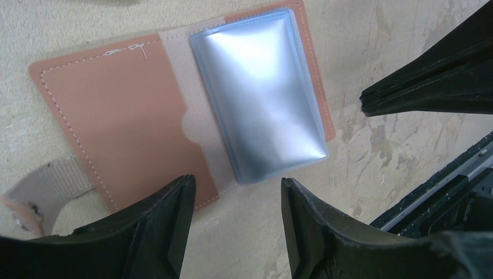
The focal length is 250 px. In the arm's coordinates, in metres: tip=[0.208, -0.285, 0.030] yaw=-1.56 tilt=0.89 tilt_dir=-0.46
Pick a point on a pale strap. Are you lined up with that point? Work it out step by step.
Pale strap: pixel (57, 182)
Where the gripper would land if it went straight down: (222, 175)
Gap right in the picture ≈ -0.089 m
Gap up in the picture ≈ 0.005 m, ignoring height (the point only appears below the landing spot because of the viewpoint)
Picture right, in the arm's axes = (cos(yaw), sin(yaw)) = (cos(-1.56), sin(-1.56)) = (0.011, -1.000)
Picture up, in the arm's axes = (-sin(yaw), cos(yaw)) = (1.000, 0.011)
Move = gap right * picture right + gap up * picture up = -0.089 * (0.011, -1.000) + 0.005 * (1.000, 0.011) = (0.004, 0.089) m
Goal = tip + move = (0.208, -0.285) + (0.004, 0.089) = (0.212, -0.196) m
Length of the move = sqrt(0.004^2 + 0.089^2) = 0.089 m
Lined up (within 0.02 m)? 0.089 >= 0.02, so no
